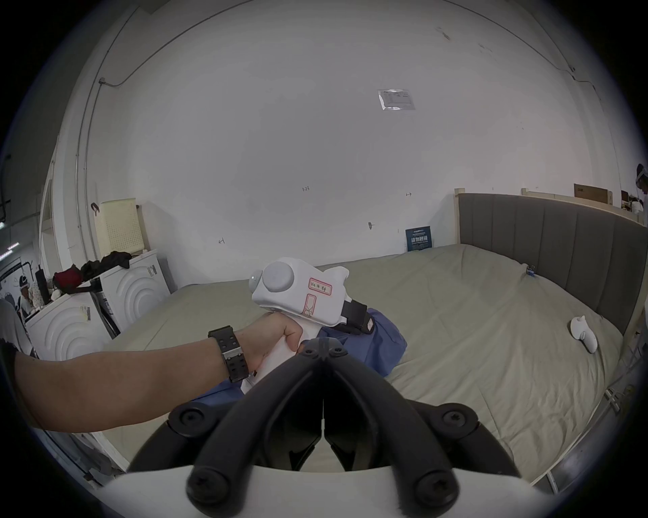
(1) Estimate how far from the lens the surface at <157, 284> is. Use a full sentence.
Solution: Judging by eye, the surface at <157, 284> is 107.0 centimetres from the camera.
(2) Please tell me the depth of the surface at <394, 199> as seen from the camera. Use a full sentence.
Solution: The estimated depth of the surface at <394, 199> from the camera is 106.4 centimetres.
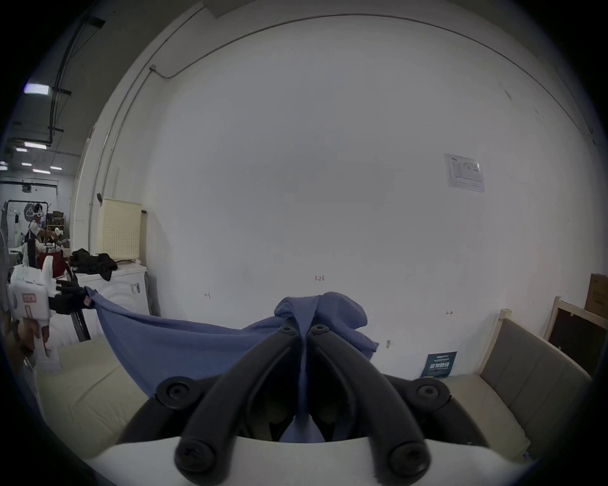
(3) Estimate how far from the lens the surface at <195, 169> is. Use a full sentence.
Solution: Judging by eye, the surface at <195, 169> is 95.3 centimetres from the camera.
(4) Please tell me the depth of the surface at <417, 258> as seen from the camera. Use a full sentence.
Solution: The estimated depth of the surface at <417, 258> from the camera is 63.7 centimetres.
